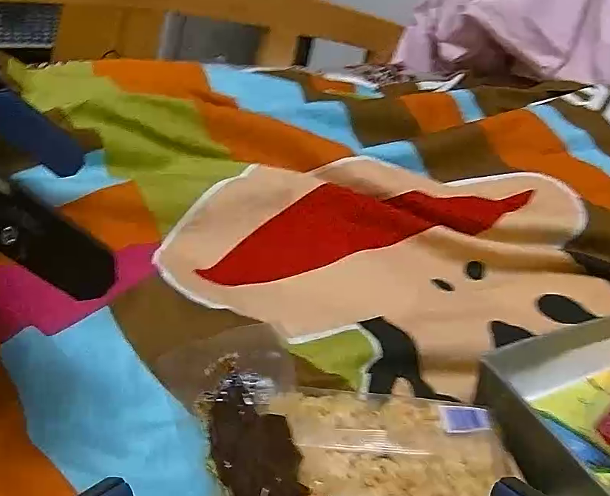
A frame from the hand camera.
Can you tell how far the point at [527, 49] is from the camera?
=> 722 millimeters
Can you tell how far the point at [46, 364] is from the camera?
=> 189 millimeters
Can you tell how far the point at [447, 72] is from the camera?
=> 788 millimeters
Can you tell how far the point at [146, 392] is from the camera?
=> 202 millimeters
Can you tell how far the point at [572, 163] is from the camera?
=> 427 millimeters
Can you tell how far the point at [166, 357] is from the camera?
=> 216 millimeters
